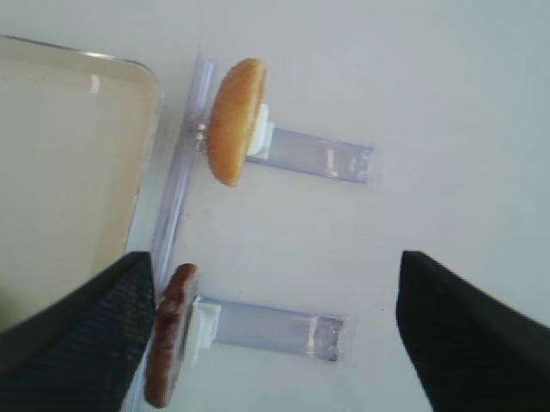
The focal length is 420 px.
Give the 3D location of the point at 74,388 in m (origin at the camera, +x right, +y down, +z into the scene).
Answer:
(-0.037, 0.036, 0.077)

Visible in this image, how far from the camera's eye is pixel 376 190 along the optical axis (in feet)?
1.192

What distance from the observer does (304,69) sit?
0.367m

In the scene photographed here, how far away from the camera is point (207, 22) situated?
0.364 meters

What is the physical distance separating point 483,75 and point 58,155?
1.219 ft

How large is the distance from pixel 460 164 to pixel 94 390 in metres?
0.352

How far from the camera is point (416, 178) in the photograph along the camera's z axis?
366 mm

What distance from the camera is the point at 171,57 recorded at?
14.15 inches

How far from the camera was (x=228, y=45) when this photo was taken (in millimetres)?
364

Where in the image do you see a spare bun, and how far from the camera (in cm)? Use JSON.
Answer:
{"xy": [233, 119], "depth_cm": 26.3}

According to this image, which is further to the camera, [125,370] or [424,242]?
[424,242]

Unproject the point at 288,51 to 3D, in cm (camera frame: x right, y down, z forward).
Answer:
(0.9, -12.3, 36.7)

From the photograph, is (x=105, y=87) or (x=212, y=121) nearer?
(x=212, y=121)

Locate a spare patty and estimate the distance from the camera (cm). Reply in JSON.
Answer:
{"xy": [169, 343], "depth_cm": 25.0}

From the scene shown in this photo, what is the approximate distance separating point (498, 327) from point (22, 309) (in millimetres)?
356

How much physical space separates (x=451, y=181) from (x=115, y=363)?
335 mm

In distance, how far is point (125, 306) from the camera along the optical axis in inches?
3.96

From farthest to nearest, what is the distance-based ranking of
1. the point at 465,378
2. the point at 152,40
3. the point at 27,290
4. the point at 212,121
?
the point at 152,40, the point at 27,290, the point at 212,121, the point at 465,378

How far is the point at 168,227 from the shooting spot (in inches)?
13.73
